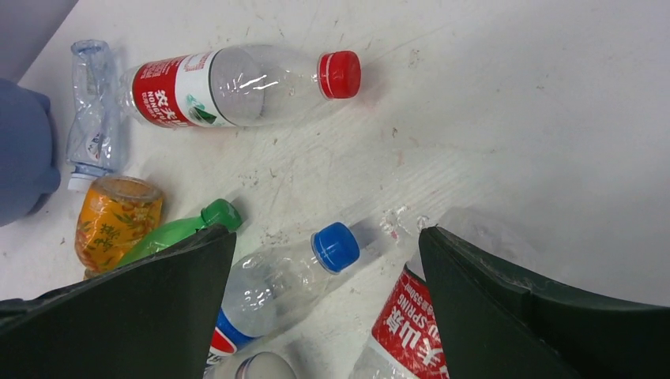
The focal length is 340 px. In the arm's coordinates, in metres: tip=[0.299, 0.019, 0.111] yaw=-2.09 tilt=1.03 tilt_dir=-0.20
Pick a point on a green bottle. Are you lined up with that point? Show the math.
Green bottle: pixel (220, 212)
Spot straight below the gripper: (397, 225)
Gap right in the picture ≈ -0.143 m
Gap up in the picture ≈ 0.008 m
Picture right, in the arm's axes = (cos(yaw), sin(yaw)) = (cos(-2.09), sin(-2.09)) = (-0.496, -0.868)
Picture up, in the arm's axes = (-sin(yaw), cos(yaw)) = (0.868, -0.496)
Move = gap right * picture right + gap up * picture up = -0.143 * (-0.496, -0.868) + 0.008 * (0.868, -0.496) = (0.078, 0.120) m
Target = tip + move = (0.299, 0.019) + (0.078, 0.120) = (0.377, 0.139) m
Distance to move = sqrt(0.078^2 + 0.120^2) = 0.143 m
Lined up (within 0.02 m)? 0.143 >= 0.02, so no
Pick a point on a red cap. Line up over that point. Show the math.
Red cap: pixel (338, 63)
Spot straight below the gripper: (397, 225)
Gap right in the picture ≈ -0.025 m
Gap up in the picture ≈ 0.106 m
Picture right, in the arm's axes = (cos(yaw), sin(yaw)) = (cos(-2.09), sin(-2.09)) = (-0.496, -0.868)
Picture up, in the arm's axes = (-sin(yaw), cos(yaw)) = (0.868, -0.496)
Move = gap right * picture right + gap up * picture up = -0.025 * (-0.496, -0.868) + 0.106 * (0.868, -0.496) = (0.104, -0.031) m
Target = tip + move = (0.299, 0.019) + (0.104, -0.031) = (0.403, -0.012) m
Distance to move = sqrt(0.104^2 + (-0.031)^2) = 0.109 m
Lined up before moving (within 0.02 m)? 0.109 >= 0.02, so no
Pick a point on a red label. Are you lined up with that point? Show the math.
Red label: pixel (154, 80)
Spot straight below the gripper: (397, 225)
Gap right in the picture ≈ -0.181 m
Gap up in the picture ≈ 0.115 m
Picture right, in the arm's axes = (cos(yaw), sin(yaw)) = (cos(-2.09), sin(-2.09)) = (-0.496, -0.868)
Picture up, in the arm's axes = (-sin(yaw), cos(yaw)) = (0.868, -0.496)
Move = gap right * picture right + gap up * picture up = -0.181 * (-0.496, -0.868) + 0.115 * (0.868, -0.496) = (0.190, 0.100) m
Target = tip + move = (0.299, 0.019) + (0.190, 0.100) = (0.489, 0.119) m
Distance to move = sqrt(0.190^2 + 0.100^2) = 0.215 m
Lined up (within 0.02 m)? 0.215 >= 0.02, so no
